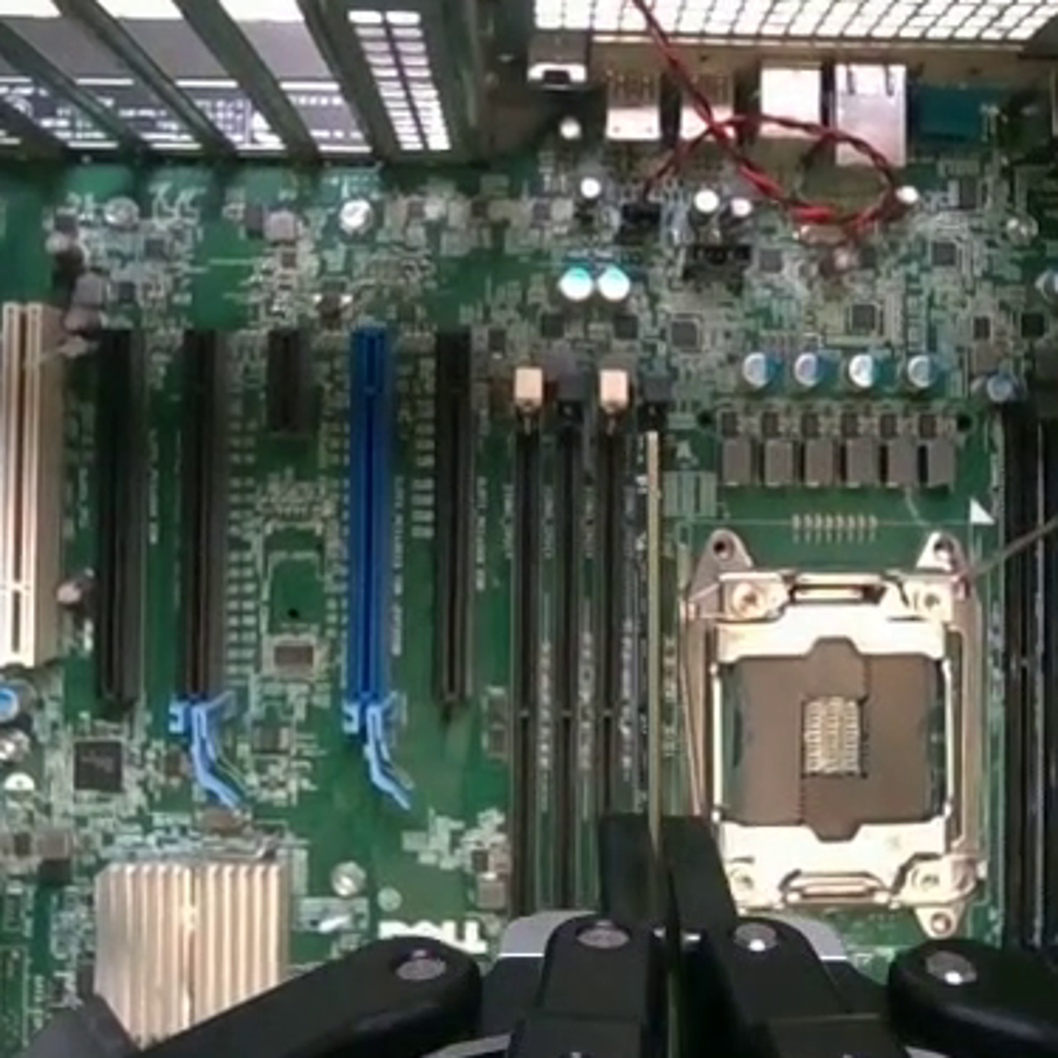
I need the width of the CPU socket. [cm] 7.5 cm
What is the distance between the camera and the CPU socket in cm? 27.9 cm
